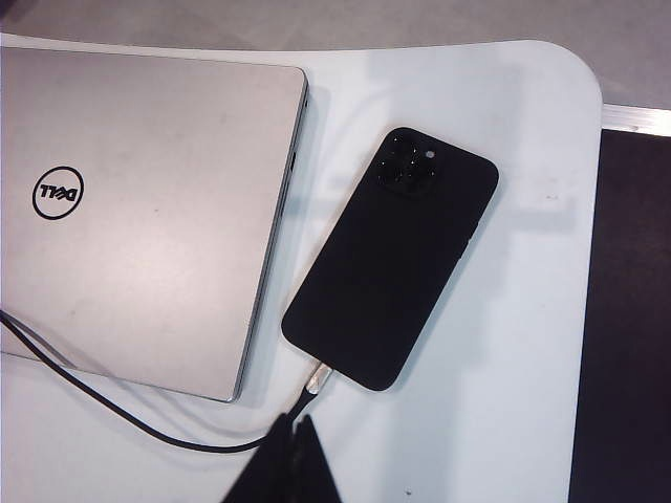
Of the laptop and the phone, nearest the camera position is the phone.
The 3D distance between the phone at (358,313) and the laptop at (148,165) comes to 18 cm.
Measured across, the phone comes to 8 cm.
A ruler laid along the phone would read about 16 cm.
